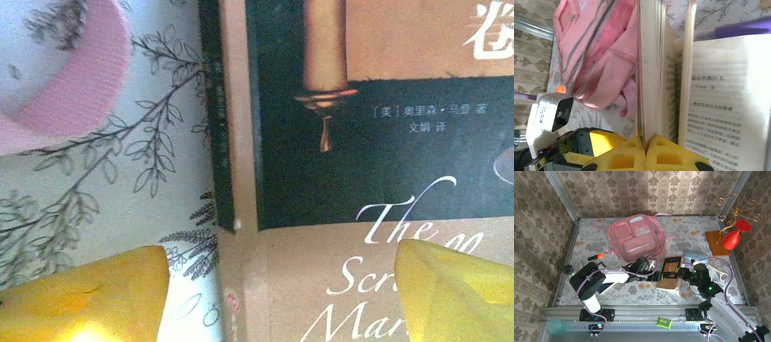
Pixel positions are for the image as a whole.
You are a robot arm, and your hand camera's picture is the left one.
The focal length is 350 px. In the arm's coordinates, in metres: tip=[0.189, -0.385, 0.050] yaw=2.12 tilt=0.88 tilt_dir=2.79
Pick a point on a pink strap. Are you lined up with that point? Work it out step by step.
Pink strap: at (76, 79)
Going straight down, the gripper lands at: (209, 237)
Gap right in the image: about -0.043 m
Gap up in the image: about 0.049 m
Image right, in the arm's axes = (cos(yaw), sin(yaw)) = (cos(2.12), sin(2.12)) = (-0.522, 0.853)
Image up, in the arm's axes = (-sin(yaw), cos(yaw)) = (-0.853, -0.522)
Move = gap right * image right + gap up * image up = -0.043 * (-0.522, 0.853) + 0.049 * (-0.853, -0.522) = (-0.019, -0.062) m
New position = tip + move = (0.189, -0.385) + (-0.019, -0.062) = (0.170, -0.447) m
Distance to move = sqrt((-0.019)^2 + (-0.062)^2) = 0.065 m
Lined up (within 0.02 m)? 0.065 >= 0.02, so no
